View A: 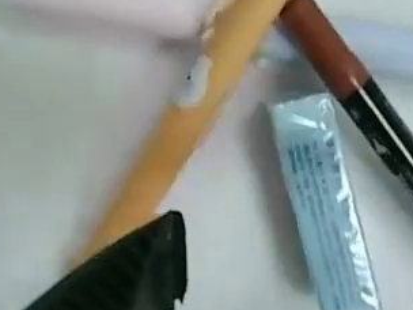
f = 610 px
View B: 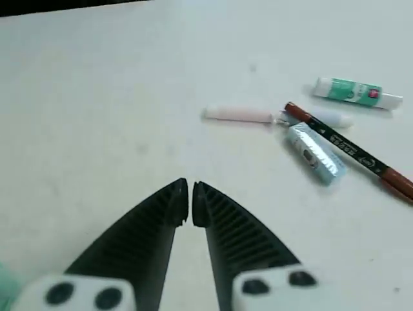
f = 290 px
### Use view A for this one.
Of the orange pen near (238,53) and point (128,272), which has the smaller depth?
point (128,272)

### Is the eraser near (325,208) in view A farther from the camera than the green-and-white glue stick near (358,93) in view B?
no

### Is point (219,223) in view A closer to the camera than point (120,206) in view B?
yes

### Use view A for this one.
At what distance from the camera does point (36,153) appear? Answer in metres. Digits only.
0.176

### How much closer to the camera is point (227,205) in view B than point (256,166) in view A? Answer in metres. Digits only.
0.063

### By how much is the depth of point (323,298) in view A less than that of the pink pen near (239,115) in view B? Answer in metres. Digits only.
0.131

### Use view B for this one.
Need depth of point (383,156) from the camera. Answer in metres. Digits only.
0.293

